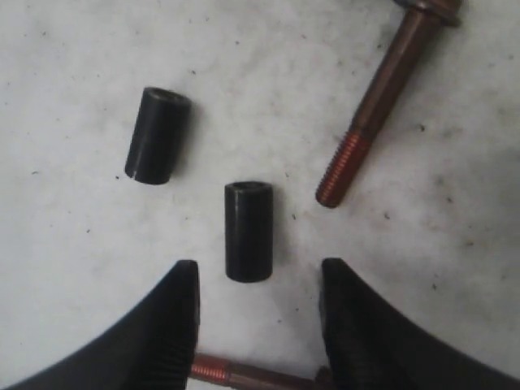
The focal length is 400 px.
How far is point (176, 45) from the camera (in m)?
0.152
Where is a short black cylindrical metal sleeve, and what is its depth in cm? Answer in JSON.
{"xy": [248, 198], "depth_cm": 13.7}
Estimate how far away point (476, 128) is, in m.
0.122
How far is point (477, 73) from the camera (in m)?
0.119
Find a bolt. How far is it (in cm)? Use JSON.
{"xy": [426, 15], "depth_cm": 11.0}
